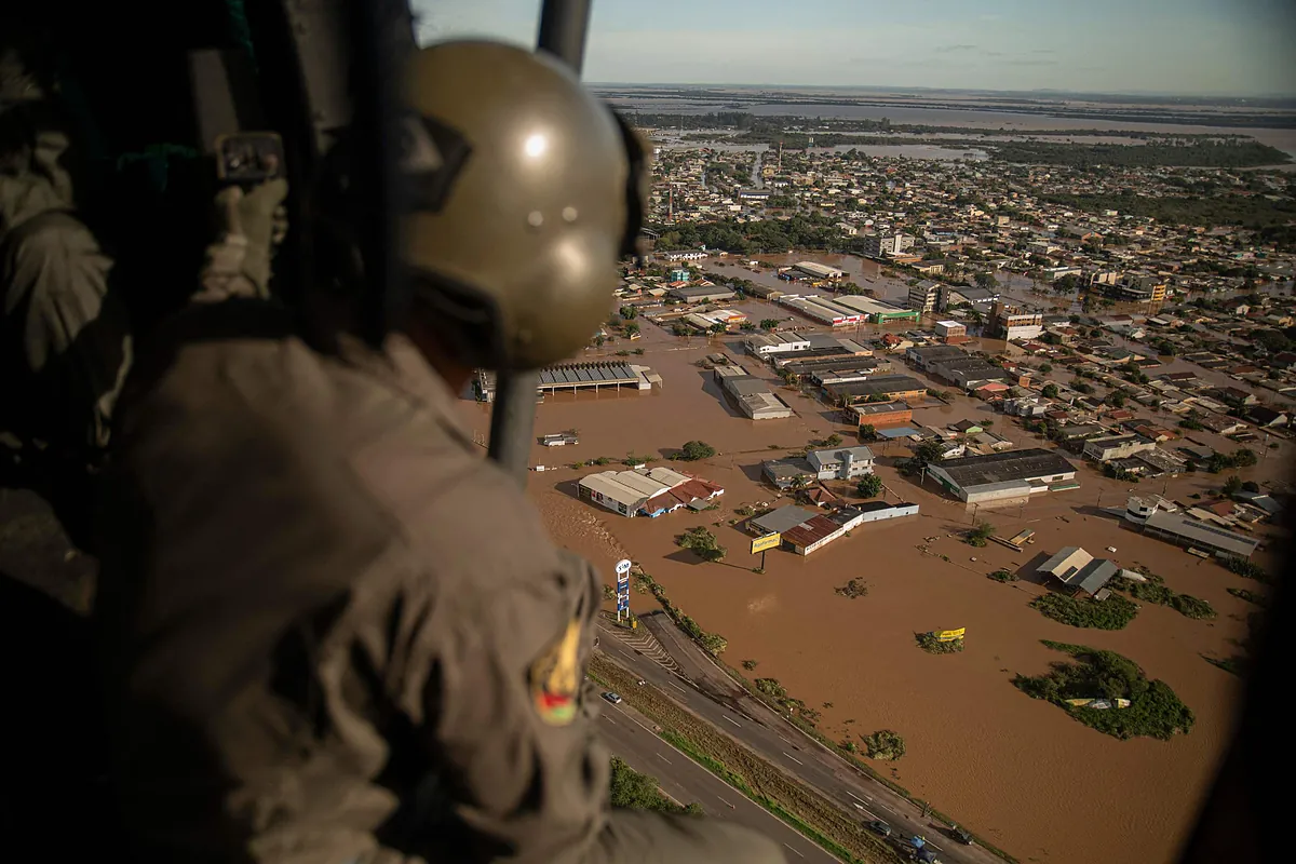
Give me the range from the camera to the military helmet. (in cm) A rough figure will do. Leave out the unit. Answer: 92
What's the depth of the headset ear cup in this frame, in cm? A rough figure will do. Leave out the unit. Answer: 97
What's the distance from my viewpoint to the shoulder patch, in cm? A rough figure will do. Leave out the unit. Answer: 89
